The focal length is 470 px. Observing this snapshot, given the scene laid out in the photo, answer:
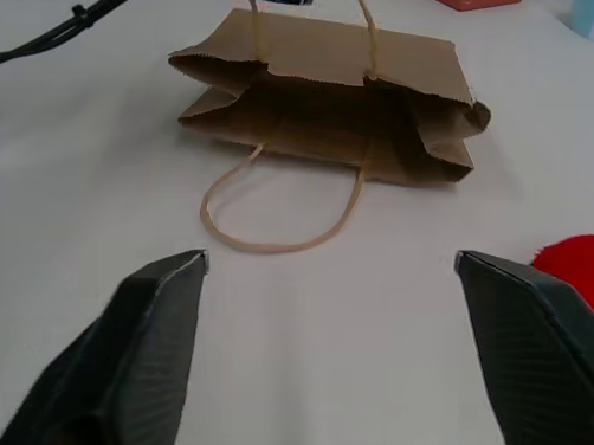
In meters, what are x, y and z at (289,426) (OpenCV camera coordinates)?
(-0.003, 0.083, 0.190)

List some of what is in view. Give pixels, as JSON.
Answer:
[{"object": "bag", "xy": [330, 104]}]

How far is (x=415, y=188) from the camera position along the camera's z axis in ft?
1.004

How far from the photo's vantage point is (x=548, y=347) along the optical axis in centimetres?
6.5

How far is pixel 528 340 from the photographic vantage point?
0.070m

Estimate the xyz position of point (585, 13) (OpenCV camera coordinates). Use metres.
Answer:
(0.353, -0.256, 0.562)

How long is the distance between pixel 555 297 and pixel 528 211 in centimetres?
25.1

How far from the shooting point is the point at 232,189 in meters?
0.301

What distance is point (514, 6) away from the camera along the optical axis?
636mm

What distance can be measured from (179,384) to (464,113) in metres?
0.280

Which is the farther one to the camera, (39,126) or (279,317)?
(39,126)

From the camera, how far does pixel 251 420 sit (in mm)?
192

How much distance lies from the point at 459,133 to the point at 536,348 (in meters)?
0.253

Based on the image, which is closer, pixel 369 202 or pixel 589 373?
pixel 589 373

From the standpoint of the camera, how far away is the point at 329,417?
19.2 cm

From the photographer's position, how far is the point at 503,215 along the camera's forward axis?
0.956ft

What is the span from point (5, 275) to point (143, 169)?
104 mm
